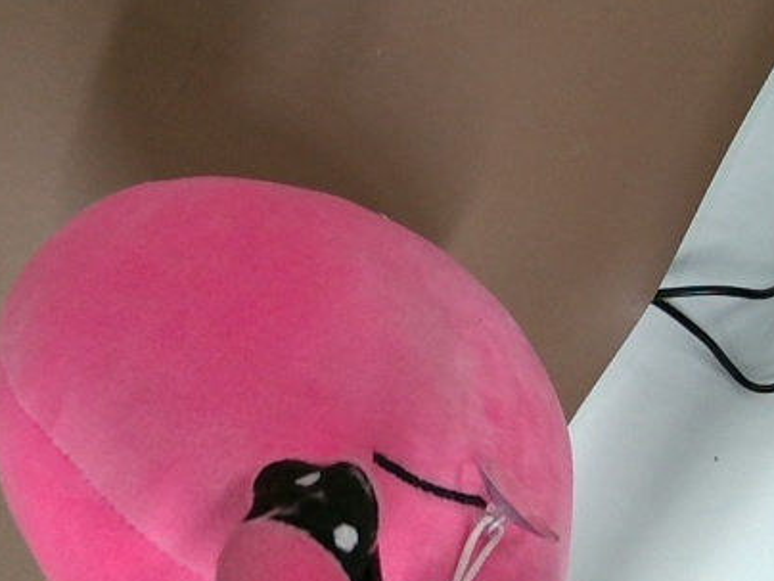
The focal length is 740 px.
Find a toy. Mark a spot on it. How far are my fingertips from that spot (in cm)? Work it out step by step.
Where the fingertips would meet: pixel (317, 560), depth ≈ 16.4 cm
Toy: pixel (211, 330), depth ≈ 16.8 cm
Forward = object depth - fingertip depth = 16.8 - 16.4 = 0.4 cm
Right of the fingertips ≈ -2.4 cm
Down from the fingertips ≈ -5.1 cm
Total distance = sqrt(forward^2 + right^2 + down^2) = sqrt(0.4^2 + (-2.4)^2 + (-5.1)^2) = 5.7 cm
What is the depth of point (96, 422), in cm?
15.8
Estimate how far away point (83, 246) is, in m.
0.186
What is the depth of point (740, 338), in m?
0.514
